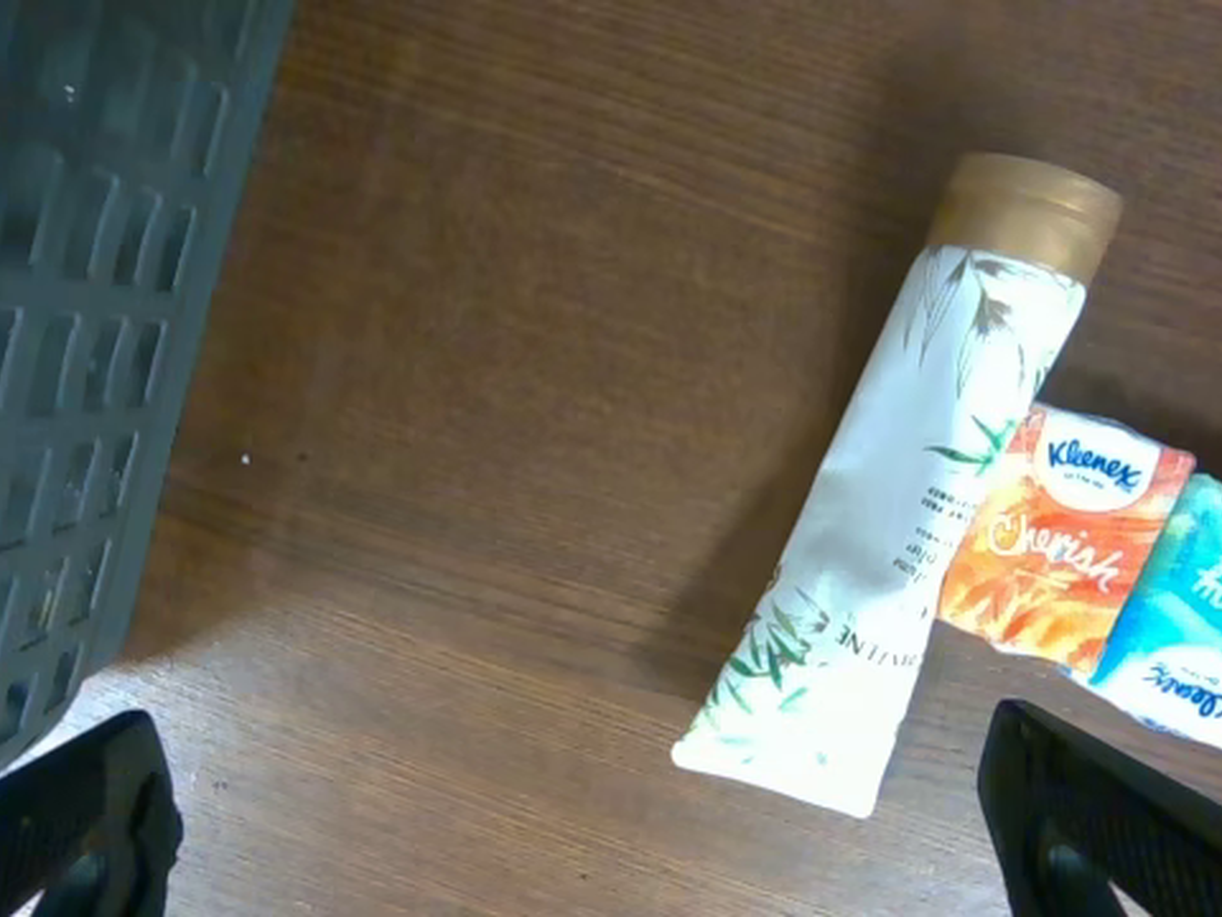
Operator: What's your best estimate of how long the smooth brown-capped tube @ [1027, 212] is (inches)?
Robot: Best guess, 1.9 in.
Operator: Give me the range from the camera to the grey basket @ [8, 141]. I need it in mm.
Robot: Roughly 172 mm.
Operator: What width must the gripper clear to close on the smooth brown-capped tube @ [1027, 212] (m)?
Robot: Close to 0.028 m.
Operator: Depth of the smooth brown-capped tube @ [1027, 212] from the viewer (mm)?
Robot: About 231 mm from the camera.
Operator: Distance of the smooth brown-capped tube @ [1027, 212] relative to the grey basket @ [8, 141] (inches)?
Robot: They're about 10.0 in apart.
